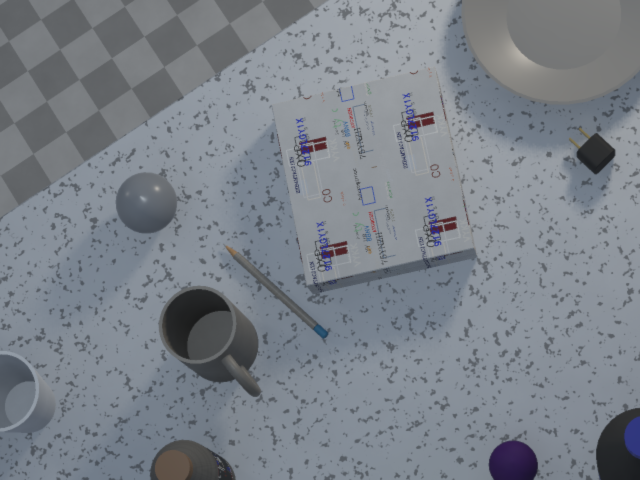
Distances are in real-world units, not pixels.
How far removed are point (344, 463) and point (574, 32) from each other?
1.470ft

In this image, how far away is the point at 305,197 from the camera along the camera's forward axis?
5.791 feet

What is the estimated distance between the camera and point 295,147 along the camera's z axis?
1777 millimetres

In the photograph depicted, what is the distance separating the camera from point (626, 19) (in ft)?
5.868

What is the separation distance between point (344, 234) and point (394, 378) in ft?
0.449

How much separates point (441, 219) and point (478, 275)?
6.5 centimetres

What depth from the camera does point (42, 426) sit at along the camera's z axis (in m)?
1.784

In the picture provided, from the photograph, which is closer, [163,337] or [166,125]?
[163,337]

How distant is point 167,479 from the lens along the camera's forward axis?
1.634 m

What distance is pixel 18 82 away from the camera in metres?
2.681

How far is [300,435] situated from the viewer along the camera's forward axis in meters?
1.754

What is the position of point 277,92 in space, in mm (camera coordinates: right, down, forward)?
(-40, -139, 1832)

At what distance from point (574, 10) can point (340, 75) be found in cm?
22.5

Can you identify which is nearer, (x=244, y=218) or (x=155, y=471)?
(x=155, y=471)

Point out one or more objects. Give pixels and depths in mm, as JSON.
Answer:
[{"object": "pen", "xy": [278, 293], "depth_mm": 1780}, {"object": "ball", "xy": [513, 462], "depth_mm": 1676}]

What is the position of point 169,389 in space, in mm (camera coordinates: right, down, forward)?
(-138, 137, 1783)

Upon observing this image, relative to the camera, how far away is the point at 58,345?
1810 millimetres
